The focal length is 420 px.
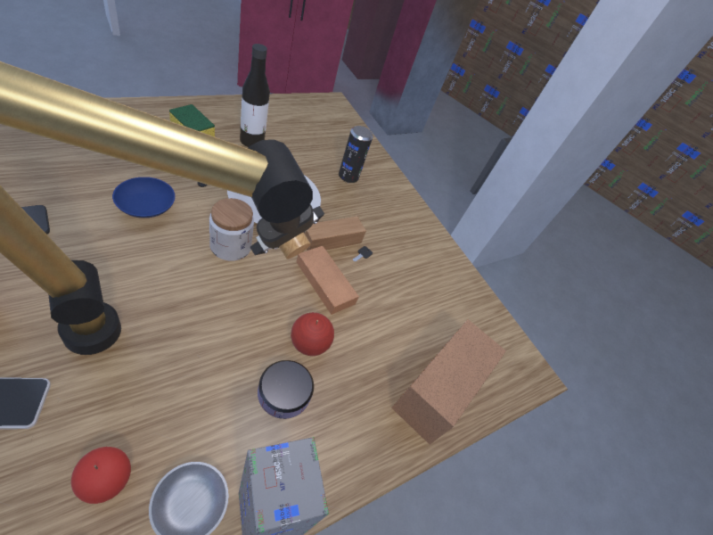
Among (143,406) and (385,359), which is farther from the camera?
(385,359)

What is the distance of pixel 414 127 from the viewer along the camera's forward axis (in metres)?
2.543

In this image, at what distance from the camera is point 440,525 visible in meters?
1.248

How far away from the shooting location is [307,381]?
656 mm

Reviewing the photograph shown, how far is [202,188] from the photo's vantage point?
2.950ft

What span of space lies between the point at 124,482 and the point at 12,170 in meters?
0.649

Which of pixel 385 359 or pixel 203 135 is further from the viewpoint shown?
pixel 385 359

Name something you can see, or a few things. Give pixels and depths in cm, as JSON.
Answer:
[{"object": "box", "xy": [449, 382], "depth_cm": 65.4}, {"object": "bowl", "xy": [189, 500], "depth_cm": 54.6}, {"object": "jar", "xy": [231, 229], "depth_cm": 73.3}]

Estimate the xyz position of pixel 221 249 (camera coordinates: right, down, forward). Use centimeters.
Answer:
(-24.9, -3.4, 77.0)

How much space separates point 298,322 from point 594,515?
52.95 inches

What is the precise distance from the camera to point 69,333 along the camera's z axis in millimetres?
607

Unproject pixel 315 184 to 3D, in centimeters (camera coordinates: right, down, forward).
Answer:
(-9.7, -20.0, 100.3)

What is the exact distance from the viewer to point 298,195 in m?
0.431

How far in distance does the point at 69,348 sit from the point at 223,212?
1.018 feet

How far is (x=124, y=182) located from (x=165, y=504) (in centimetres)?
58.7

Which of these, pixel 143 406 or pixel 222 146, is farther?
pixel 143 406

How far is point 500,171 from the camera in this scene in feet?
5.456

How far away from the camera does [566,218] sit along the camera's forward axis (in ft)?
7.993
